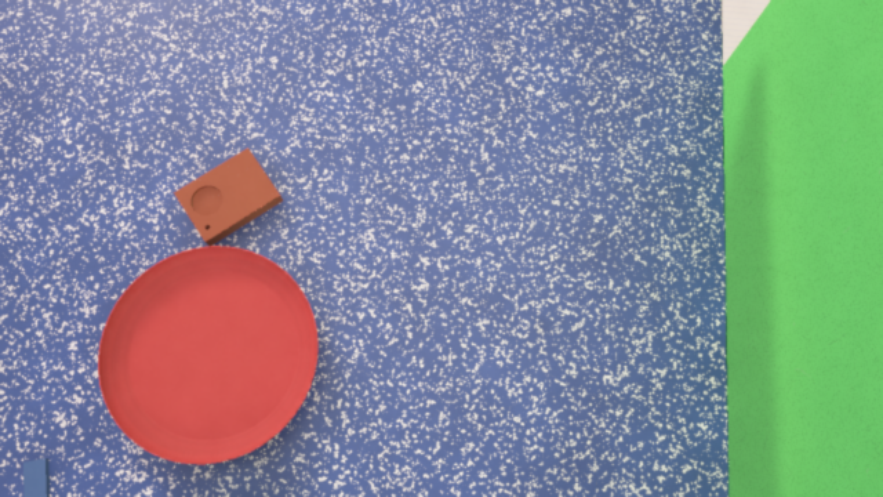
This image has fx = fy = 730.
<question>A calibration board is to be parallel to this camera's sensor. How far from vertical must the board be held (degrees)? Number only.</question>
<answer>73</answer>
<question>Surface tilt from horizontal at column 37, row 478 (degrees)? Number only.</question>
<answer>1</answer>
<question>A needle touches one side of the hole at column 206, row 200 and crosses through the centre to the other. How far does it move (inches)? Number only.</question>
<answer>1.1</answer>
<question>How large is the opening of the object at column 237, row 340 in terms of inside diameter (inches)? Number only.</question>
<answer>7.0</answer>
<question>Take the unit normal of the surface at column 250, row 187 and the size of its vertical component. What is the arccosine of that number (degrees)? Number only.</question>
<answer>0</answer>
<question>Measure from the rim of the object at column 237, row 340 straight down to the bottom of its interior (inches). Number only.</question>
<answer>0.6</answer>
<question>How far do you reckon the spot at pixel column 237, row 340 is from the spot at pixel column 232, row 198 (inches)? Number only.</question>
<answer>5.0</answer>
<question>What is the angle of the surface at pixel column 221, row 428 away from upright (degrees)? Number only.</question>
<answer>90</answer>
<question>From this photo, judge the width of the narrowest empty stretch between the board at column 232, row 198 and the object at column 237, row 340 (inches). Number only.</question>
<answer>0.3</answer>
